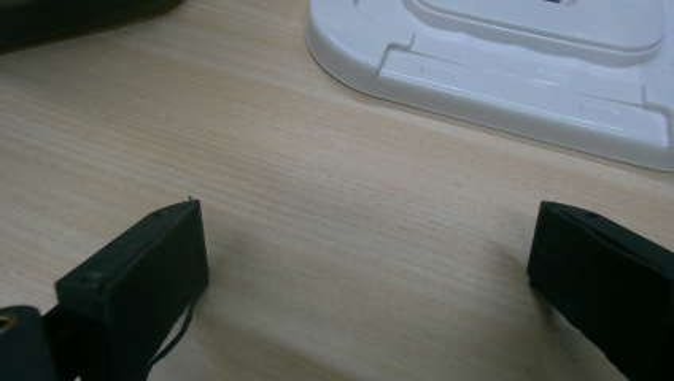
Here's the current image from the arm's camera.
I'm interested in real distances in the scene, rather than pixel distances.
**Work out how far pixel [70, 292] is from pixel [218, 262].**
~5 cm

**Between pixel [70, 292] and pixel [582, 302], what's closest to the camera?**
pixel [70, 292]

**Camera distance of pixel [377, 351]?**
~9 cm

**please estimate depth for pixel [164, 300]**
~7 cm

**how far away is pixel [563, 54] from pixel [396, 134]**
~7 cm

